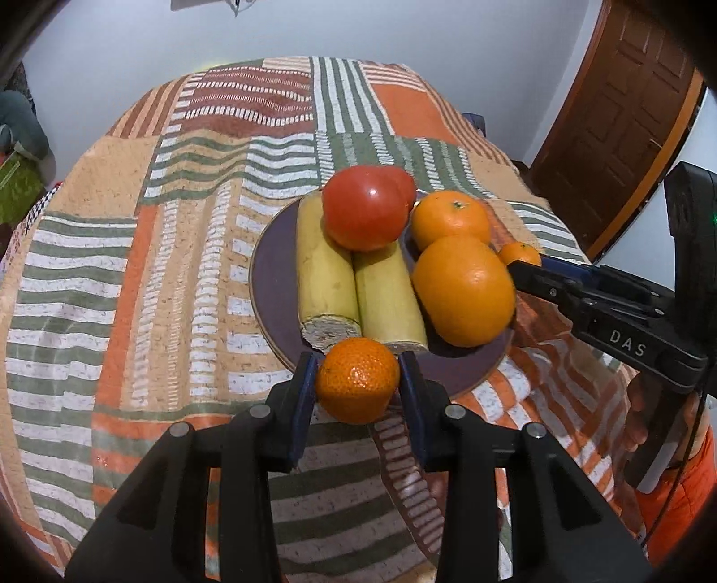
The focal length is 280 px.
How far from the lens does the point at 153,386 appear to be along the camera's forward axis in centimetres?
13.0

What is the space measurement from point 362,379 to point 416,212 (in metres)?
0.141

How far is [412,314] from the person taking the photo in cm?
15.0

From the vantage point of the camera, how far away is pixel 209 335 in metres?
0.139

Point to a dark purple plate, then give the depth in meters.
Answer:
(269, 287), 0.168 meters

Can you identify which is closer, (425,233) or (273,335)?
(273,335)

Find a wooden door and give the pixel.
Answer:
(619, 117)

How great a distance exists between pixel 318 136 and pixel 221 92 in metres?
0.161

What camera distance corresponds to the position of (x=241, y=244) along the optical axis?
0.187 metres

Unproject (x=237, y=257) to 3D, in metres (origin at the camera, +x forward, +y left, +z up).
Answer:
(0.179, 0.085, 0.023)

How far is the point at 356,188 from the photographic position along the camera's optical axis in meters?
0.139

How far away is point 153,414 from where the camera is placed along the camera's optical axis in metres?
0.120

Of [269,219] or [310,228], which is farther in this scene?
[269,219]

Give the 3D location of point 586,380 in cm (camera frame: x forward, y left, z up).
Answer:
(16.7, -19.4, -7.7)

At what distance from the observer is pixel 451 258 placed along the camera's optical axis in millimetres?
140

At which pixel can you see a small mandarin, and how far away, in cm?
(356, 379), 10.0 cm

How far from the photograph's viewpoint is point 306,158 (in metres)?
0.268

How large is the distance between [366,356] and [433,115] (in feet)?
1.453

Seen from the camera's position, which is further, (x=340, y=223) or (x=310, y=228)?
(x=310, y=228)

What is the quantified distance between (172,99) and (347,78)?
0.963ft
